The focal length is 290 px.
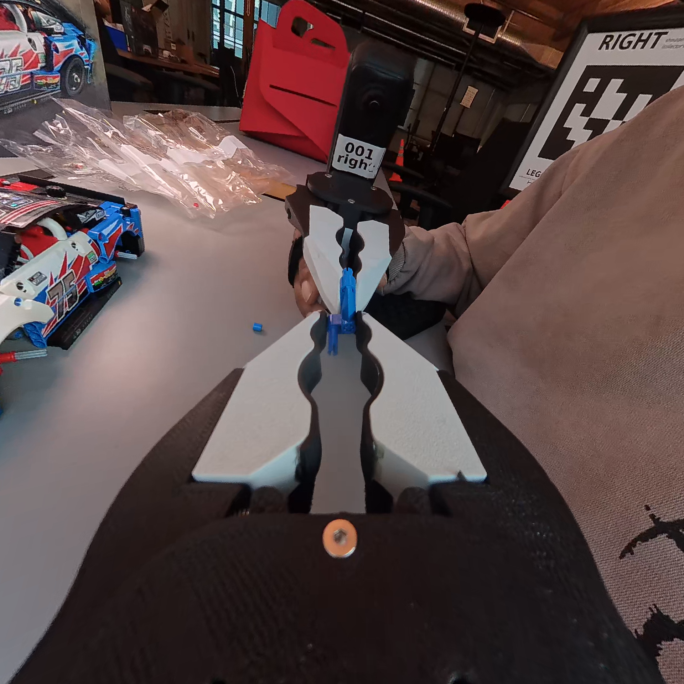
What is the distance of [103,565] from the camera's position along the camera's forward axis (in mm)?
50

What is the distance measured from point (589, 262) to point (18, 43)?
718mm

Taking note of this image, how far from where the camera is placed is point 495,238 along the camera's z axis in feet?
1.16

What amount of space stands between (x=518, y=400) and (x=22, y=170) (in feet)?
2.22

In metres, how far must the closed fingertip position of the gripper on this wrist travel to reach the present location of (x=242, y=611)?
0.12

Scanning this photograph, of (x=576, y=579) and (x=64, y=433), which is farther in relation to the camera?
(x=64, y=433)

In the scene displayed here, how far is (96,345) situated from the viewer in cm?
22.2

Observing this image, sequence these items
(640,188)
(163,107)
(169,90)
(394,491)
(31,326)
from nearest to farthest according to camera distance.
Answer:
(394,491) → (31,326) → (640,188) → (163,107) → (169,90)

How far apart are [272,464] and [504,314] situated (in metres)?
0.29

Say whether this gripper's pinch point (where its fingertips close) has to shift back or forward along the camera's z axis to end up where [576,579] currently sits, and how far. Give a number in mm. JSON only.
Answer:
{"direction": "back", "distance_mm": 104}

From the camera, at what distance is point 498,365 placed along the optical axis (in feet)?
0.88

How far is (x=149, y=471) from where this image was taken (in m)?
0.06

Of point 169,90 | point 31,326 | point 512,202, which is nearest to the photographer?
point 31,326

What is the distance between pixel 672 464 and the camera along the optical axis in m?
0.15

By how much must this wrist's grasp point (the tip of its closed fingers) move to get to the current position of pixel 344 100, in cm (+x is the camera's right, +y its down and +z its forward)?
(0.2, -15.3, 4.6)

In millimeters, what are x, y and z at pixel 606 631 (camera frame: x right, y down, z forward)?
(40, 44, 43)

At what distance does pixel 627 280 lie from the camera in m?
0.20

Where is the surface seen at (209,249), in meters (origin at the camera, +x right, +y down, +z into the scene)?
(-0.175, -0.123, 0.380)

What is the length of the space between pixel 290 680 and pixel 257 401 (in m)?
0.06

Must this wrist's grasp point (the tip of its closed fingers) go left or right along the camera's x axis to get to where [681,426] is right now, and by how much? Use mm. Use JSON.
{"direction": "right", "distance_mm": 180}

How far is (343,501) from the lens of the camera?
18.6 cm

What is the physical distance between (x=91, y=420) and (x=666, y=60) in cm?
90.0

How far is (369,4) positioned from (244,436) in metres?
7.35

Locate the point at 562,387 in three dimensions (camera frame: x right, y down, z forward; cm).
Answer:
(16.3, 3.3, 21.2)

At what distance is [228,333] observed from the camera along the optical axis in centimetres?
27.3

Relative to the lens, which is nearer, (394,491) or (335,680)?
(335,680)

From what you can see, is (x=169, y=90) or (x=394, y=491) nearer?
(x=394, y=491)
